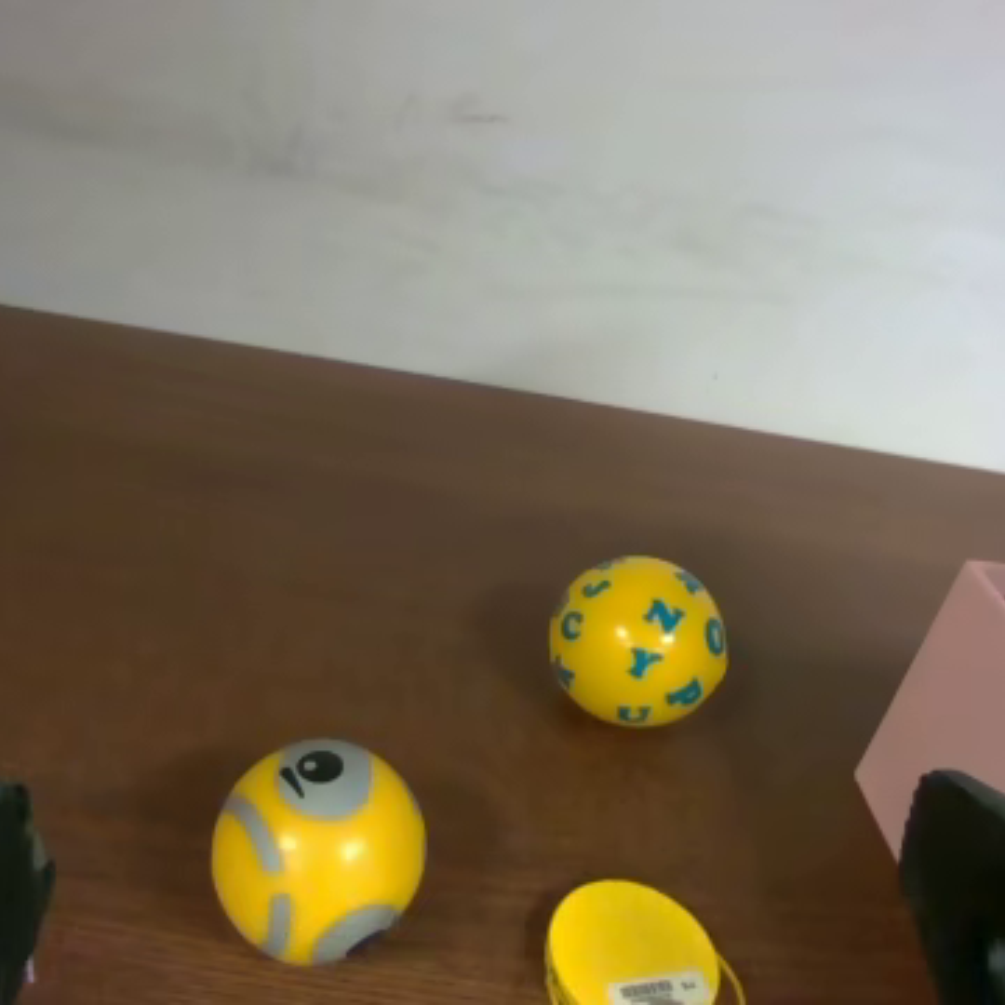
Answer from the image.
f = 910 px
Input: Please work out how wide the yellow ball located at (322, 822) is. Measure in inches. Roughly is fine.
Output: 2 in
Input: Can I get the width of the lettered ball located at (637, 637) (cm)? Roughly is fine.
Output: 6 cm
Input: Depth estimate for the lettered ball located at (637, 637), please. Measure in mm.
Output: 318 mm
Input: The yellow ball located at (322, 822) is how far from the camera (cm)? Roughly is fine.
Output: 23 cm
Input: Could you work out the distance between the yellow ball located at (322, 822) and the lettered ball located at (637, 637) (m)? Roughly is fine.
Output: 0.14 m
